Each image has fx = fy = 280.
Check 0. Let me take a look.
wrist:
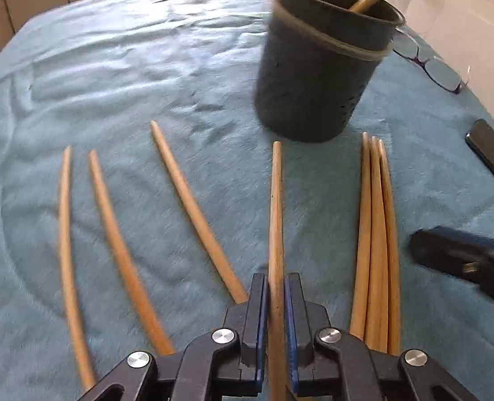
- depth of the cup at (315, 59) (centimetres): 13.1
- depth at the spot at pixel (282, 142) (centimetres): 18.6
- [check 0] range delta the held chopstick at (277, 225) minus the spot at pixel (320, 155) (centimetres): -4.0
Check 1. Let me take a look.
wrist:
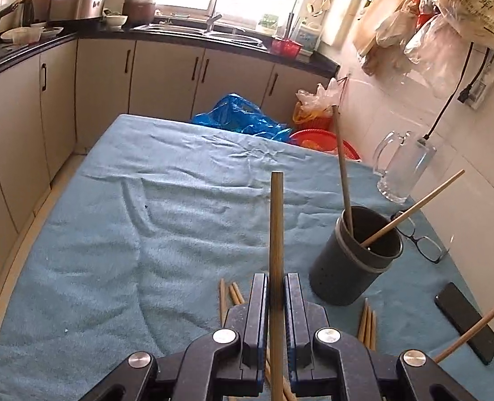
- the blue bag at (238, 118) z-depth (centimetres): 91.0
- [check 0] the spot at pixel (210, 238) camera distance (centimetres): 14.2
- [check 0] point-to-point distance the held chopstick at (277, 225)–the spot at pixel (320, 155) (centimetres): 6.9
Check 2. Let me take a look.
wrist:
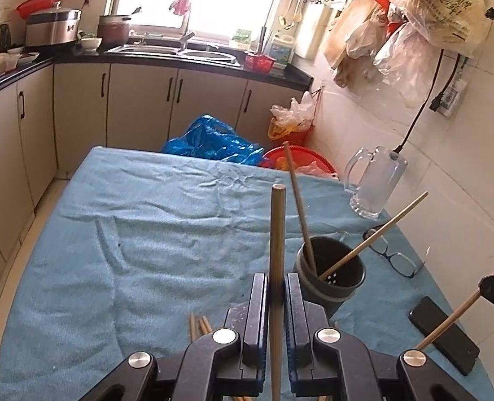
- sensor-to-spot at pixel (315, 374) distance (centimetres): 6.5
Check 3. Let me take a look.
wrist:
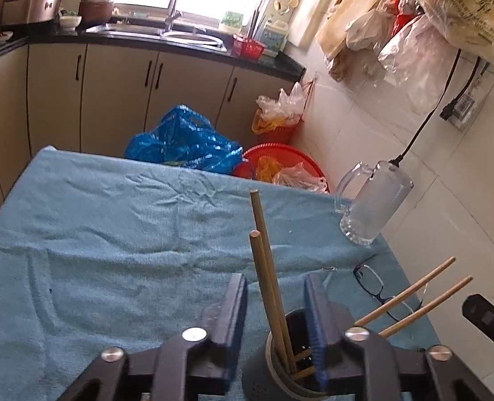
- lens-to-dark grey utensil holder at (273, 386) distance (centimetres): 18.7
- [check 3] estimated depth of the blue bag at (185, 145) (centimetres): 79.8
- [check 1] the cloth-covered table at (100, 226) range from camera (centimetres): 30.9
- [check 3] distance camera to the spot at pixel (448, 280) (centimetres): 47.0
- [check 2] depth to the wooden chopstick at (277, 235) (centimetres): 11.2
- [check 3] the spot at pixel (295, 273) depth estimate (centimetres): 38.7
